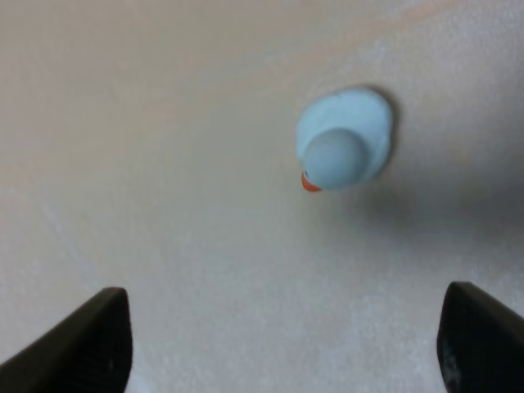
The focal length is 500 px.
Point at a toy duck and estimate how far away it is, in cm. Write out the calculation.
Pixel: (343, 143)
Edge pixels: (296, 144), (390, 134)
Apparent span = √((390 − 296)² + (144 − 134)²) = 95 px
True span ≈ 4.6 cm
Depth = focal length × true span ÷ apparent span = 500 × 4.6 ÷ 95 = 24.2 cm
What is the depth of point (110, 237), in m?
0.29
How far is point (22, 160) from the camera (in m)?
0.28
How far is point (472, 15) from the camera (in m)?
0.24
